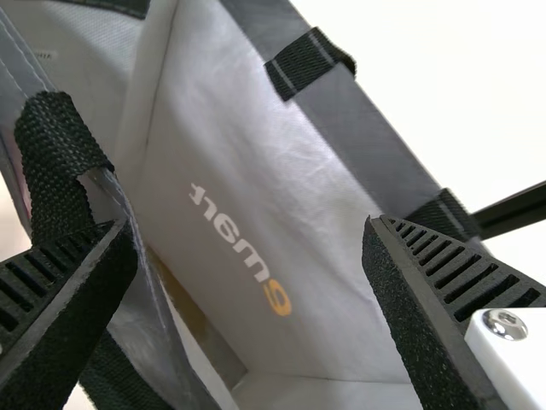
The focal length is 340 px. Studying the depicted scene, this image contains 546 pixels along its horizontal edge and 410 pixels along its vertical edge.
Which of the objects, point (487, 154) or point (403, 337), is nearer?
point (403, 337)

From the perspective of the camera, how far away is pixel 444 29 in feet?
1.41

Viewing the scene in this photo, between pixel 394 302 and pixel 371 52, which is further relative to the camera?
pixel 371 52

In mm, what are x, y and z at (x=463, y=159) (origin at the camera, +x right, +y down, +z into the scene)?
(268, -64, 469)

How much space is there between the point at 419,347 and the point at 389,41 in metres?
0.52

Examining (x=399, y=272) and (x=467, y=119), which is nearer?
(x=399, y=272)

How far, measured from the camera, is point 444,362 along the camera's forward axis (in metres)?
0.06

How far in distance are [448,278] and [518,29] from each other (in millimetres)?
432

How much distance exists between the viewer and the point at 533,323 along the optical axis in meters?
0.06

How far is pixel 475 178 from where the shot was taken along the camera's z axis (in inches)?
18.27

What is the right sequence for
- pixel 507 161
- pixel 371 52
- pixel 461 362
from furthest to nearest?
pixel 371 52 → pixel 507 161 → pixel 461 362

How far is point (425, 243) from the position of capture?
0.313ft

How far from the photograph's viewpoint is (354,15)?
52.3cm

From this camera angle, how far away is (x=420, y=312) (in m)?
0.07

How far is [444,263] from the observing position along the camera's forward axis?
87 millimetres

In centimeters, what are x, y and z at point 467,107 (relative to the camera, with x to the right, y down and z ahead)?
(25.8, -12.9, 44.0)

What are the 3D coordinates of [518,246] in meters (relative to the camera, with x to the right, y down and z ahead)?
(0.331, 0.057, 0.449)

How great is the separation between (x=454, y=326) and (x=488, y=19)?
18.13 inches

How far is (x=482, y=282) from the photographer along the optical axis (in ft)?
0.25

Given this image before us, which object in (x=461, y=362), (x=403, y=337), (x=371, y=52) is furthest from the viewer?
(x=371, y=52)

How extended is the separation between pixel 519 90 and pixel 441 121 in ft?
0.32

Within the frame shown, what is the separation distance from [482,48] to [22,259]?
498 millimetres

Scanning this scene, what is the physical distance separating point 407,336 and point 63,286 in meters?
0.08
